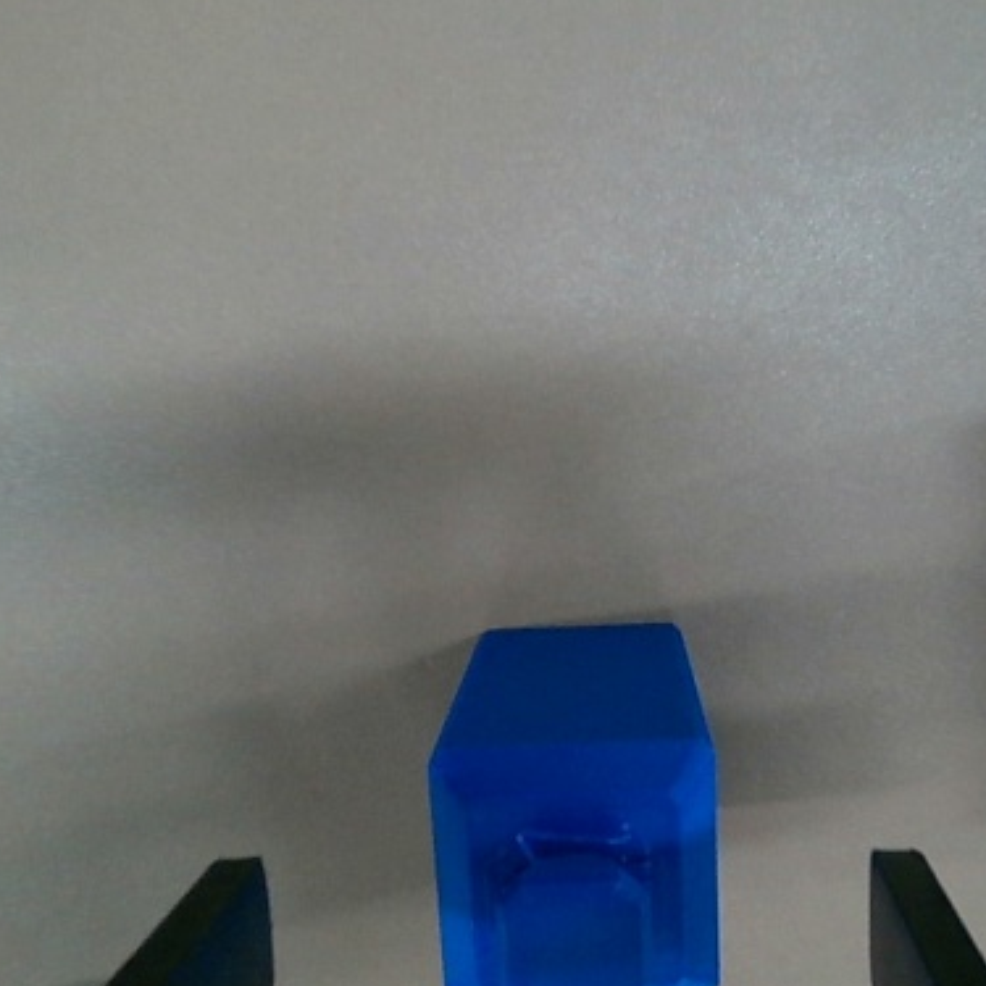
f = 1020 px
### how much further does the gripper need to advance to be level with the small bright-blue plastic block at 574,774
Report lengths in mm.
about 10 mm

